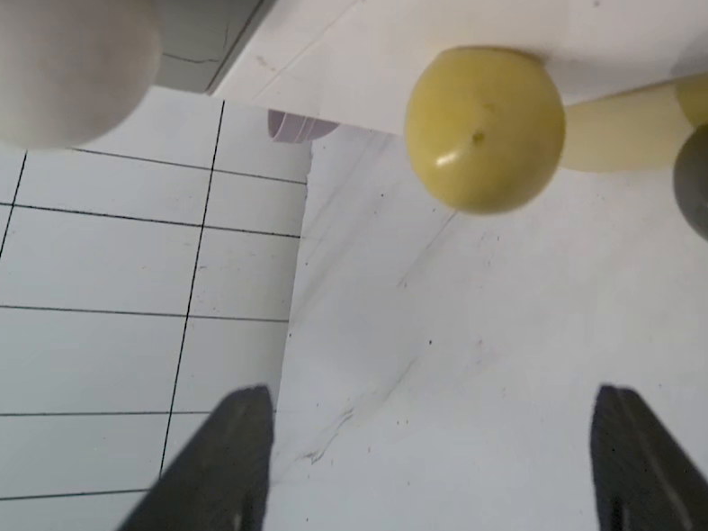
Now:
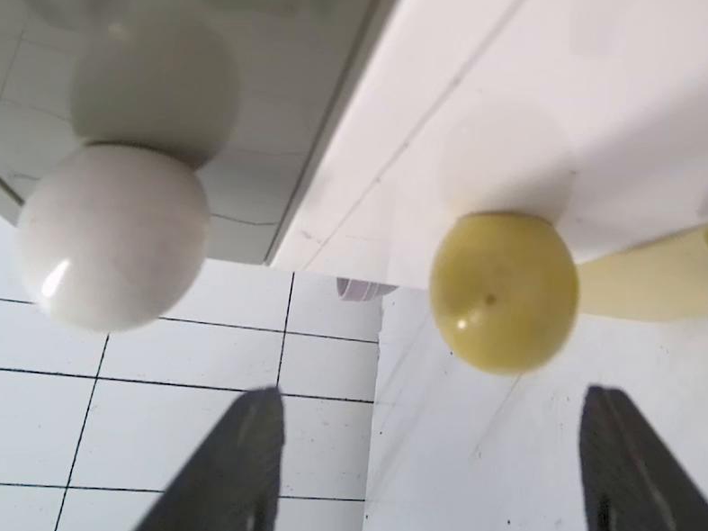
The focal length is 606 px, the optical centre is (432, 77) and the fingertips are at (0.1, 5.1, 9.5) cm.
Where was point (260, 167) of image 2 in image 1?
out of view
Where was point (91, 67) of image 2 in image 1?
out of view
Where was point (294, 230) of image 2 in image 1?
[248, 55]
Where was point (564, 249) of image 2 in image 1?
[553, 91]
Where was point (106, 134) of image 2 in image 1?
out of view
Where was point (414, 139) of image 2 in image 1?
out of view
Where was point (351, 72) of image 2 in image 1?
out of view
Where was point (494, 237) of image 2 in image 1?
[483, 72]
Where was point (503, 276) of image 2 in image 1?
[492, 114]
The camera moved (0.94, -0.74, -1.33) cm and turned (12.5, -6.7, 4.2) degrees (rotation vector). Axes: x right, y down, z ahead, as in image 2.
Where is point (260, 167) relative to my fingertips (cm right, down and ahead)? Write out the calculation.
Same point in image 1: out of view, so can't triangulate
Depth by eye ≈ 10.8 cm
Right of the camera = (x - centre x) * depth / focal length = (260 - 432) * 10.8 / 606 = -3.1 cm
Down from the camera = (y - centre y) * depth / focal length = (167 - 77) * 10.8 / 606 = 1.6 cm
Offset = (right, down, depth) - fingertips = (-3.1, 1.6, 10.8) - (0.1, 5.1, 9.5) = (-3.2, -3.5, 1.3) cm
Between the fingers? no
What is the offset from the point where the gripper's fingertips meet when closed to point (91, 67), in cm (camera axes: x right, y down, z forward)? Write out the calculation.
Same point in image 1: out of view, so can't triangulate
Depth by eye ≈ 8.2 cm
Right of the camera = (x - centre x) * depth / focal length = (91 - 432) * 8.2 / 606 = -4.6 cm
Down from the camera = (y - centre y) * depth / focal length = (67 - 77) * 8.2 / 606 = -0.1 cm
Offset = (right, down, depth) - fingertips = (-4.6, -0.1, 8.2) - (0.1, 5.1, 9.5) = (-4.7, -5.2, -1.3) cm
Between the fingers? no
